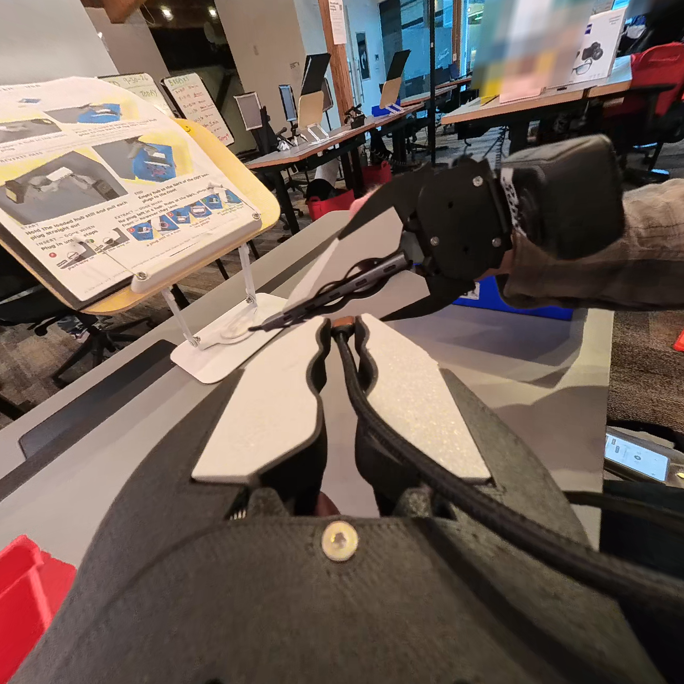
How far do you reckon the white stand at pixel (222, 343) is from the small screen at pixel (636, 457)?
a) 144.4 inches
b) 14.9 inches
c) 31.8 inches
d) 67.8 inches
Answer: c) 31.8 inches
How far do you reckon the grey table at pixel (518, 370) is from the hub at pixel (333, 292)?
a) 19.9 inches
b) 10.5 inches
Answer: b) 10.5 inches
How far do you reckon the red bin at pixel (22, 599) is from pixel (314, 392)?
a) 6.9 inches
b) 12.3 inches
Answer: b) 12.3 inches
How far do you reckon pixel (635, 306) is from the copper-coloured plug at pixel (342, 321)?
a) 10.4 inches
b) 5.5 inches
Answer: a) 10.4 inches
